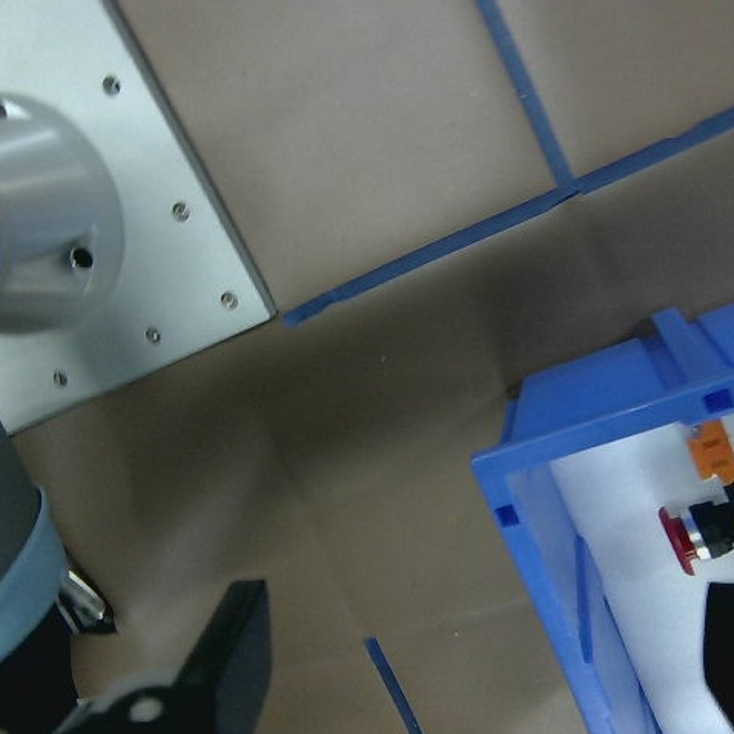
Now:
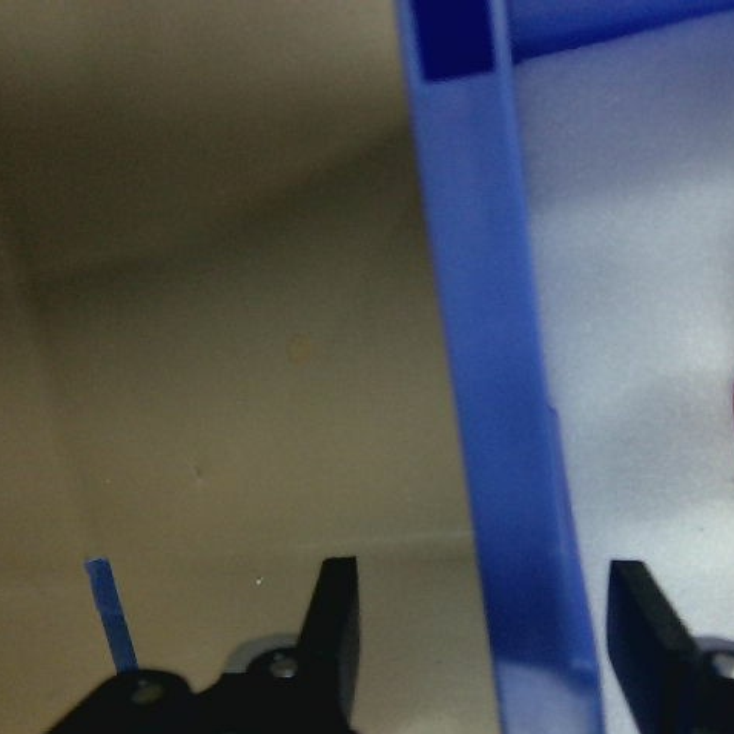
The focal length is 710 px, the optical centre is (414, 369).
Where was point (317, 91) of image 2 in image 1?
[434, 403]
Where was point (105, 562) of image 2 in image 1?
[373, 638]
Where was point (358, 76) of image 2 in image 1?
[452, 394]
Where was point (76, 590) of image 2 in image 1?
[361, 656]
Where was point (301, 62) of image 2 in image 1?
[424, 392]
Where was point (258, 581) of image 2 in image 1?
[456, 634]
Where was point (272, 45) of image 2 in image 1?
[408, 388]
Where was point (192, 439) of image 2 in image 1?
[407, 571]
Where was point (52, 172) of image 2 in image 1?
[313, 460]
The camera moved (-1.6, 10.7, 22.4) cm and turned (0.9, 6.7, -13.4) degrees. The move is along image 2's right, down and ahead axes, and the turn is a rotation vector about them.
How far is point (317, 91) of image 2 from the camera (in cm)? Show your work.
In image 1: (434, 403)
Lens distortion: small
Corrected for the turn = (434, 403) rotated by (-0.9, -6.7, 13.4) degrees = (342, 408)
Shift in y = 408 - 91 = 317 px
Pixels from centre = 408 - 369 = 39 px
Depth = (focal length * move down - pixels from centre * move ahead) / shift = (710 * 10.7 - 39 * 22.4) / 317 = (7597 - 873.6) / 317 = 6723.4 / 317 = 21.2 cm
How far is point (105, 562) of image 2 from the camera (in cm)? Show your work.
In image 1: (373, 638)
Lens distortion: small
Corrected for the turn = (373, 638) rotated by (-0.9, -6.7, 13.4) degrees = (224, 629)
Shift in x = 224 - 105 = 119 px
Pixels from centre = 224 - 414 = -190 px
Depth = (focal length * move right - pixels from centre * move ahead) / shift = (710 * (-1.6) - (-190) * 22.4) / 119 = (-1136 - (-4256)) / 119 = 3120 / 119 = 26.2 cm
